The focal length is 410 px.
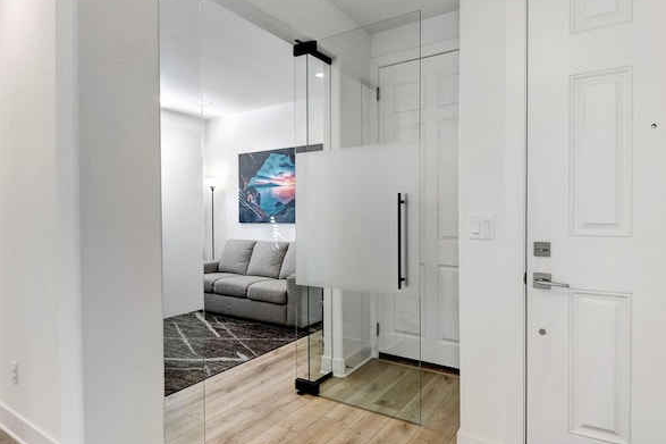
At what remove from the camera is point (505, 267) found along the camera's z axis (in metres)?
1.86

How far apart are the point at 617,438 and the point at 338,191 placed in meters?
1.78

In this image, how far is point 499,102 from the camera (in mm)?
1872

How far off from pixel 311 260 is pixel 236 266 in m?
3.00

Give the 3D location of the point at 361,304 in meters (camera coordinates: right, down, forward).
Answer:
(0.18, 0.53, 2.59)

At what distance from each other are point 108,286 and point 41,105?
101 centimetres

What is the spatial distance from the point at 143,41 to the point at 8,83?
0.98 metres

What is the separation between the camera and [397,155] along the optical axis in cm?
234

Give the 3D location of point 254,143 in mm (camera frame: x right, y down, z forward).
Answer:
(-1116, -1111, 5758)

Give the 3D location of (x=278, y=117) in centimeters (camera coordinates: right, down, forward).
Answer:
(-75, -144, 559)

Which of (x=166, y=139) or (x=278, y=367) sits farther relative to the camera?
(x=278, y=367)

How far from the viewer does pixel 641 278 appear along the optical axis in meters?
1.61

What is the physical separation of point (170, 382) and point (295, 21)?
2.27m

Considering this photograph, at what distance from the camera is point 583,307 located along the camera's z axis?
172 cm

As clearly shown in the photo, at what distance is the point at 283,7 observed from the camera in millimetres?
2562

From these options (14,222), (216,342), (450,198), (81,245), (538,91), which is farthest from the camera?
(216,342)

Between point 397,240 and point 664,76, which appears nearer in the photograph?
point 664,76

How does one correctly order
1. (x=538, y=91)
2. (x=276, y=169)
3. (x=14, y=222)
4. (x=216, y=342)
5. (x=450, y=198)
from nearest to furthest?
1. (x=538, y=91)
2. (x=14, y=222)
3. (x=450, y=198)
4. (x=216, y=342)
5. (x=276, y=169)

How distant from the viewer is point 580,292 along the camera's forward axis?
172cm

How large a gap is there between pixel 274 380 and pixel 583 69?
2.67 m

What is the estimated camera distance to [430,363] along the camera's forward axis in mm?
3145

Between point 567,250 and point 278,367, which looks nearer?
point 567,250

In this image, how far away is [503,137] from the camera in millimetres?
1864
